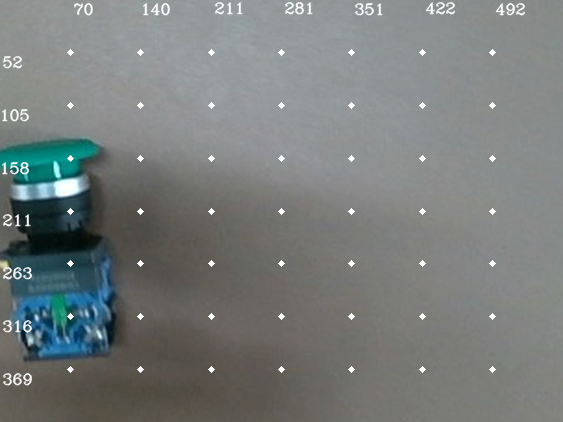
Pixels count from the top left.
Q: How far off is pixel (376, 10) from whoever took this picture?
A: 0.277 metres
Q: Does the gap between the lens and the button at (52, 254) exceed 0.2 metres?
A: Yes
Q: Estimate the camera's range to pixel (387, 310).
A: 0.293 metres
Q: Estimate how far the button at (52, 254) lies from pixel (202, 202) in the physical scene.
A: 0.062 metres
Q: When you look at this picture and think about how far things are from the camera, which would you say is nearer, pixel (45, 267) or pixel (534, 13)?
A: Pixel (45, 267)
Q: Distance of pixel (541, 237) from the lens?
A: 0.296 metres
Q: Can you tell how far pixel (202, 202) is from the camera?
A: 0.278 metres
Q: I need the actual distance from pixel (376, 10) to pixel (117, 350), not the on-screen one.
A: 0.165 metres
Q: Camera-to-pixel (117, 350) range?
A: 0.281 metres
